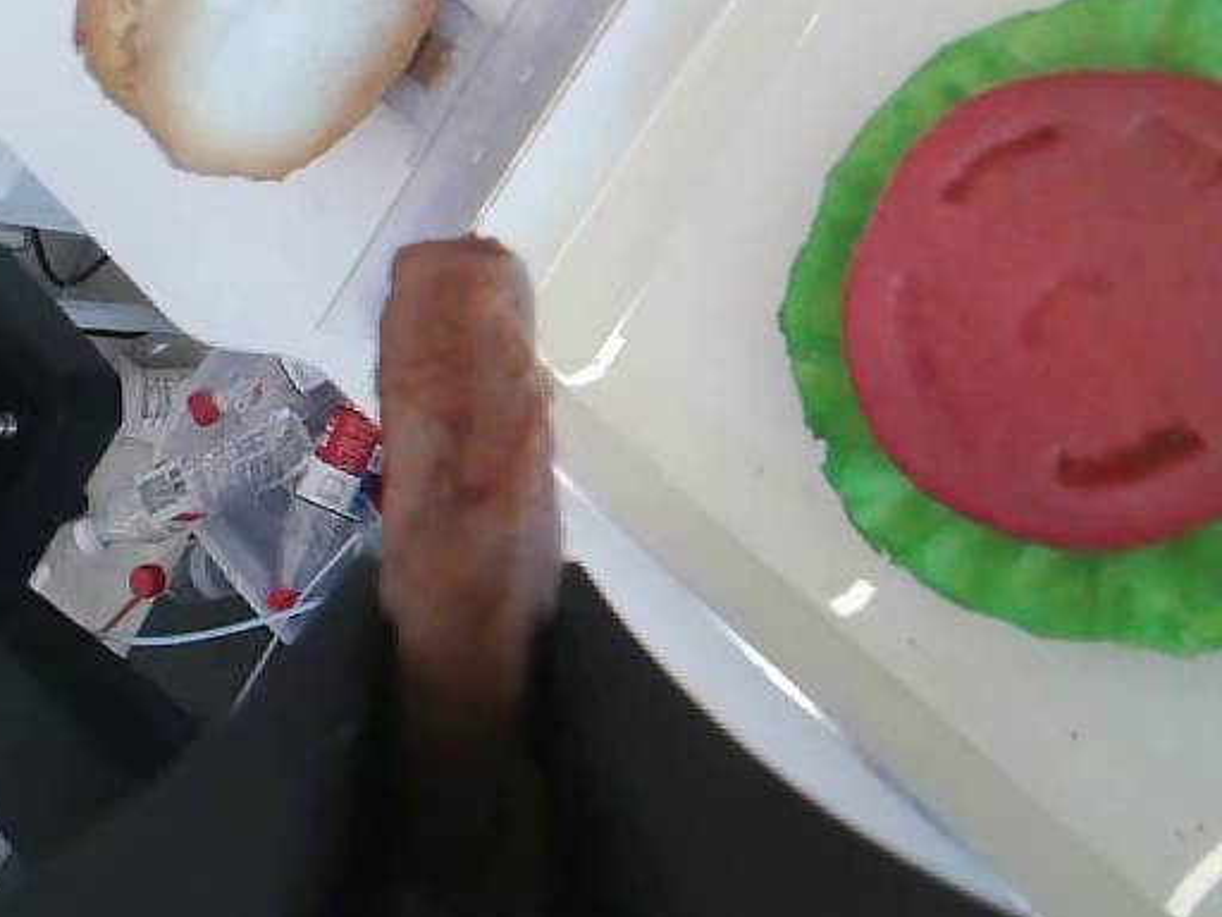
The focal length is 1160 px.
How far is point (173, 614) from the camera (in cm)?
134.6
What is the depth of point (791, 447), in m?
0.268
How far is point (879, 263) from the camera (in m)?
0.227
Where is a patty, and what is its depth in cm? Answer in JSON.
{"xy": [464, 435], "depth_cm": 10.2}
